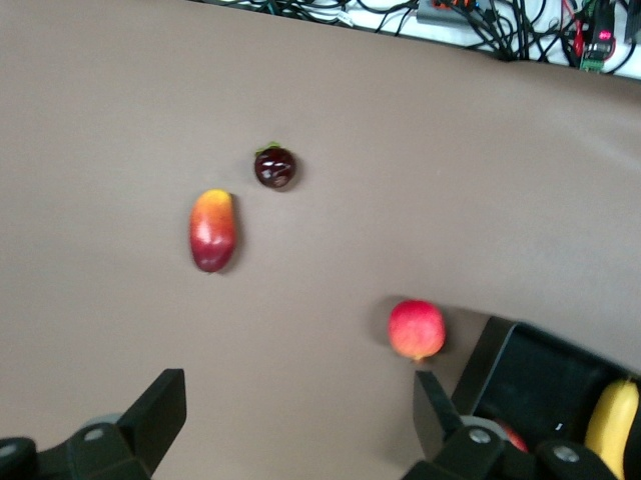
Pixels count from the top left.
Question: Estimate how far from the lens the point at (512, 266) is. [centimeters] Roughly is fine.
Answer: 55 centimeters

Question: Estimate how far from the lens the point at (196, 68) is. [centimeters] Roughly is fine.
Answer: 60 centimeters

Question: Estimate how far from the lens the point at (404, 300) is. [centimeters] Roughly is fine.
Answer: 57 centimeters

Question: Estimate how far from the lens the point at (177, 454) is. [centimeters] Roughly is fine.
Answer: 61 centimeters

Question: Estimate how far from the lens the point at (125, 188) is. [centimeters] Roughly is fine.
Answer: 62 centimeters

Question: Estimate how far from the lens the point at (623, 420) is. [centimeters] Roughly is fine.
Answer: 50 centimeters

